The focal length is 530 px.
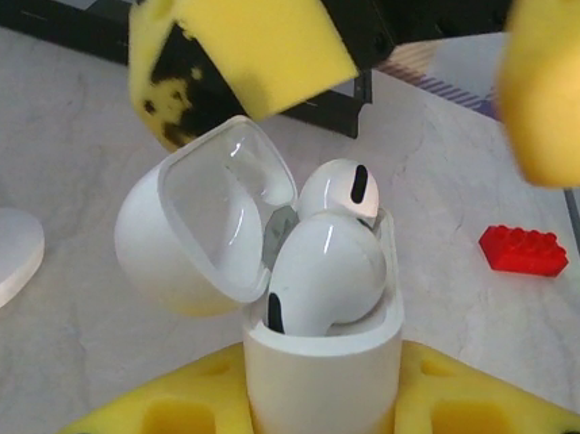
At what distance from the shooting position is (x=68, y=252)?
12.45 inches

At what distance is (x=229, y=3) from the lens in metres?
0.110

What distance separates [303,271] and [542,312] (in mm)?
382

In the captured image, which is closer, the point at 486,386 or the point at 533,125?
the point at 533,125

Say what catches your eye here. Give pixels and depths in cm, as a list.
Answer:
- glossy white earbud (326,269): 6.6 cm
- white pebble-shaped plastic charging case (322,371): 6.1 cm

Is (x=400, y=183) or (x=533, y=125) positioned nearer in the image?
(x=533, y=125)

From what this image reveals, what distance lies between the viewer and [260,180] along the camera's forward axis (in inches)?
3.57

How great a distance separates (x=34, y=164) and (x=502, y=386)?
13.91 inches

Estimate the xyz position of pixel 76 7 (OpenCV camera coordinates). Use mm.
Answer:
(-178, -175, 440)

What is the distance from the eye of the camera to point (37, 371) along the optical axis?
26.3cm

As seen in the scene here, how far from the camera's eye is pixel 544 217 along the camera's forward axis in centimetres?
49.2

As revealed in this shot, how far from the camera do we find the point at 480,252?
0.423 metres

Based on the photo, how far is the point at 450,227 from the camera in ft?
1.433

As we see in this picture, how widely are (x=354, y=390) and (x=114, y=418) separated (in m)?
0.029

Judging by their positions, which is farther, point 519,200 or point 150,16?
point 519,200

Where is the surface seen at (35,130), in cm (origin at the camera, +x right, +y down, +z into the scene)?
(-18.0, -6.2, 38.1)

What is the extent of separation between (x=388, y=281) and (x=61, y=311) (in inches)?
10.16

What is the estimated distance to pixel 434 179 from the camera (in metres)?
0.483
